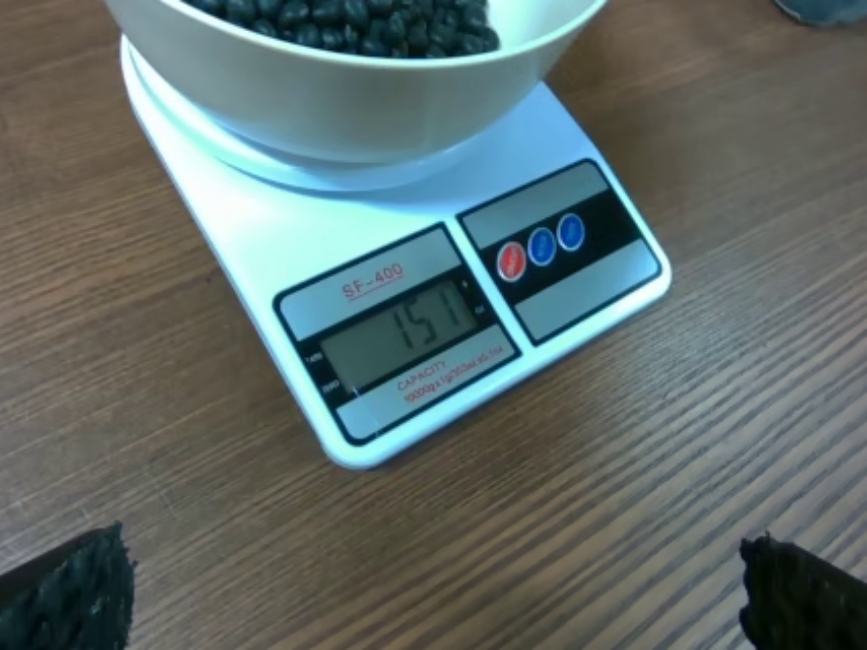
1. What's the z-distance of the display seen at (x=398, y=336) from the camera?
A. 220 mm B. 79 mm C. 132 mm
A
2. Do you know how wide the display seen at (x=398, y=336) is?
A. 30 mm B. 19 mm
B
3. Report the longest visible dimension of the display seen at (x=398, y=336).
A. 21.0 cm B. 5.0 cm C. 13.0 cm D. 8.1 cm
B
